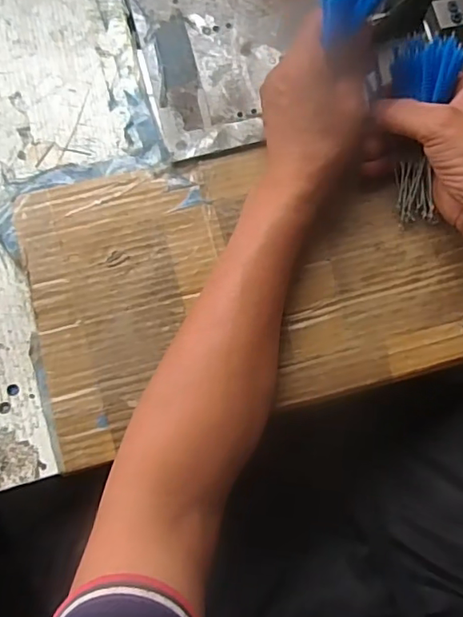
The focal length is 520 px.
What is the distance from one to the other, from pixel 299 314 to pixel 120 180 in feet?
0.603

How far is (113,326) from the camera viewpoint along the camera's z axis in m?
0.418

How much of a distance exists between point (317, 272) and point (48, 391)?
229 millimetres

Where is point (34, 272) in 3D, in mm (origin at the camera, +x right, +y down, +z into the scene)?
(-155, -30, 419)

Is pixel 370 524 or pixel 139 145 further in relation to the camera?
pixel 370 524

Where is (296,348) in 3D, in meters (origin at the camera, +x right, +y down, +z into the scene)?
(0.052, 0.030, 0.413)

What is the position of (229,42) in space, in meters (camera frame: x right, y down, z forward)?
(0.000, -0.230, 0.440)

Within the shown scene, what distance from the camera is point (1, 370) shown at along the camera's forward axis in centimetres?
41.4

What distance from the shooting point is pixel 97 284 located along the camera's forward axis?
42.1 centimetres

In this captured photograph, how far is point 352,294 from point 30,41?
1.166ft

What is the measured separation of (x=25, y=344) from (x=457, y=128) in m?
0.352

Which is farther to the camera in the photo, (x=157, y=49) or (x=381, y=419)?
(x=381, y=419)

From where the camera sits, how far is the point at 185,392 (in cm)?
34.3

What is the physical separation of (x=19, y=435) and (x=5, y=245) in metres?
0.149

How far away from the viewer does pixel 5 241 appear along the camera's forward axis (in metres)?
0.424

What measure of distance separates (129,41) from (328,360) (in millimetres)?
325

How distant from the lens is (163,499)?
32.5 cm

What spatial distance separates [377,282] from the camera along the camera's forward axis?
418 mm

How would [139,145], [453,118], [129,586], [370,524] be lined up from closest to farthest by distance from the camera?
[129,586] → [453,118] → [139,145] → [370,524]

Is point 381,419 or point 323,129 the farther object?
point 381,419

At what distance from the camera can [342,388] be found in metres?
0.409

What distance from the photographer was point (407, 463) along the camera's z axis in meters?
0.493

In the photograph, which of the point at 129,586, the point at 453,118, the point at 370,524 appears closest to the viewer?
the point at 129,586
